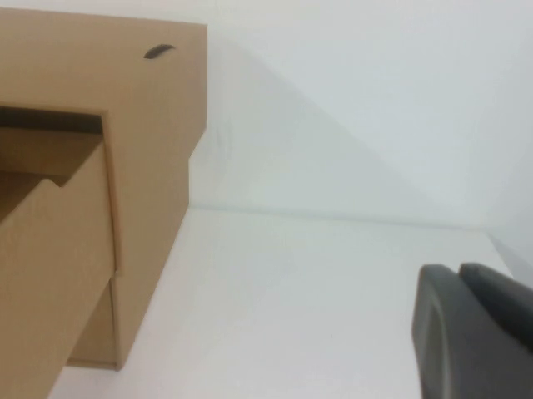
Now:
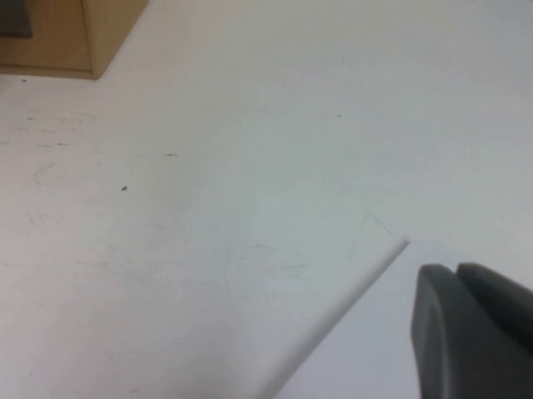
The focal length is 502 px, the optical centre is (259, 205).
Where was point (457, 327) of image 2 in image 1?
on the gripper
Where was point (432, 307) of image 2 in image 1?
on the gripper
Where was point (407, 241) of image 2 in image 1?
out of view
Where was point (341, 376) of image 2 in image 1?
out of view
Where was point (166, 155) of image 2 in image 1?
out of view
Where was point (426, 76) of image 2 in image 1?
[410, 359]
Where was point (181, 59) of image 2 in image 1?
[196, 338]
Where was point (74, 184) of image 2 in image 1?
out of view
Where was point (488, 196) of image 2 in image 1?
out of view
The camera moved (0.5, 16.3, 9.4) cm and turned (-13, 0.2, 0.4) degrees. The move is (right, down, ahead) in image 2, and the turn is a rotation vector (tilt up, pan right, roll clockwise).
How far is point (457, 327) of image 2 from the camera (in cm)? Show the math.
In image 1: it moves with the camera, so can't triangulate
Depth ~ 8.3 cm
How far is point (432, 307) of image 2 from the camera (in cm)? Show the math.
In image 1: it moves with the camera, so can't triangulate
Depth ~ 10.3 cm
